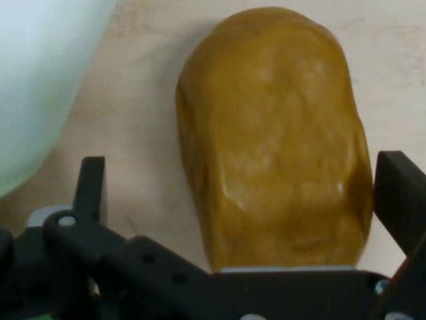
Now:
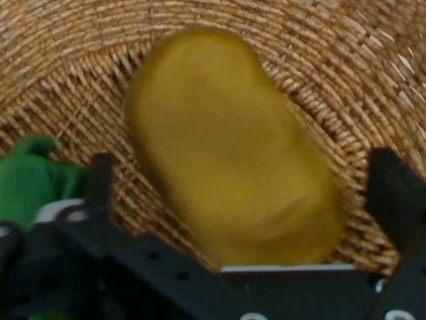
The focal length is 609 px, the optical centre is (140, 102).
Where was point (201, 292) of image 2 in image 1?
on the gripper
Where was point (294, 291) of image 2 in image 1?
on the gripper
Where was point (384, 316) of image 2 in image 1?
on the gripper
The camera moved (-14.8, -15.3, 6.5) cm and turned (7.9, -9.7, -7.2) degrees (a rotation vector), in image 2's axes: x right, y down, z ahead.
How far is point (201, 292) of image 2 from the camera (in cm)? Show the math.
Same point in image 1: it moves with the camera, so can't triangulate
Depth by eye: about 10.4 cm
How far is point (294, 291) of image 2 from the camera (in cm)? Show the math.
Same point in image 1: it moves with the camera, so can't triangulate
Depth by eye: about 11.4 cm
